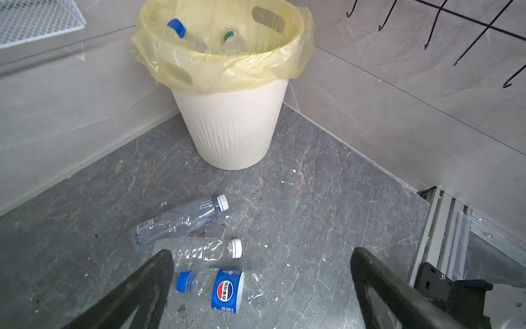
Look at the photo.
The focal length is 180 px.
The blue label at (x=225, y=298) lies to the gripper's left.
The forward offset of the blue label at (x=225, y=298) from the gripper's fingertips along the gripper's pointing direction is 109 mm.
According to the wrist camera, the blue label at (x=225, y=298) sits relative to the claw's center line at 239 mm down.
